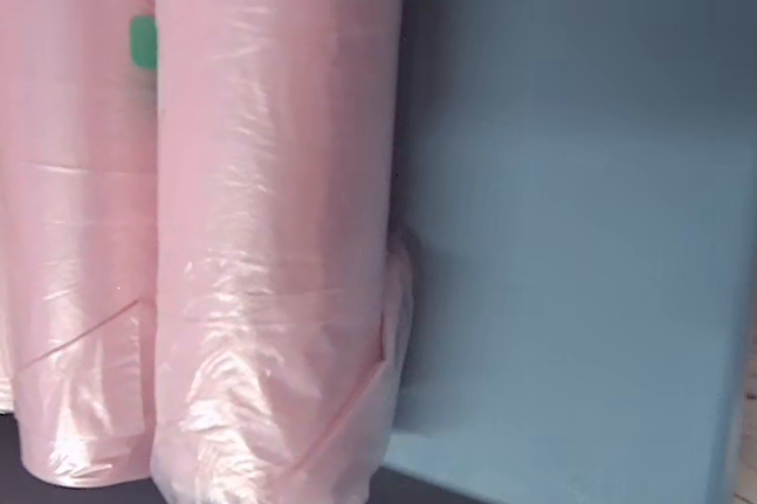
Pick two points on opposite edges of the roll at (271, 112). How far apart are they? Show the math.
Physical span ≈ 4.4 cm
Edge pixels: (160, 112), (393, 112)
Apparent span = 393 − 160 = 233 px
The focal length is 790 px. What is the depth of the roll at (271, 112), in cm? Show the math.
Depth = focal length × physical span ÷ apparent span = 790 × 4.4 ÷ 233 = 14.9 cm
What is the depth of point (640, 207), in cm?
14.3
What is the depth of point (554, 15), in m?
0.145
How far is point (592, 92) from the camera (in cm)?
14.4
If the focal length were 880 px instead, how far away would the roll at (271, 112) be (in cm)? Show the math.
Depth = focal length × physical span ÷ apparent span = 880 × 4.4 ÷ 233 = 16.6 cm
